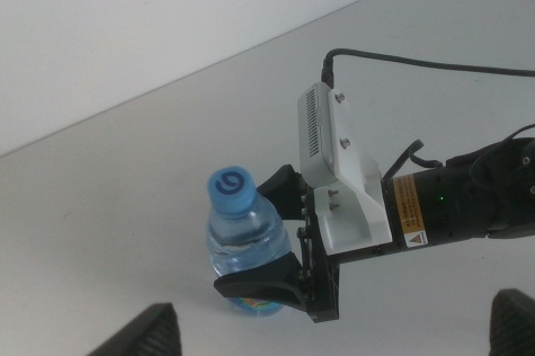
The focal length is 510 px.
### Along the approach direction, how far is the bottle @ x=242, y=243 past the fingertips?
about 8.9 inches

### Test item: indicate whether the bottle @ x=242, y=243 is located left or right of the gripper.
left

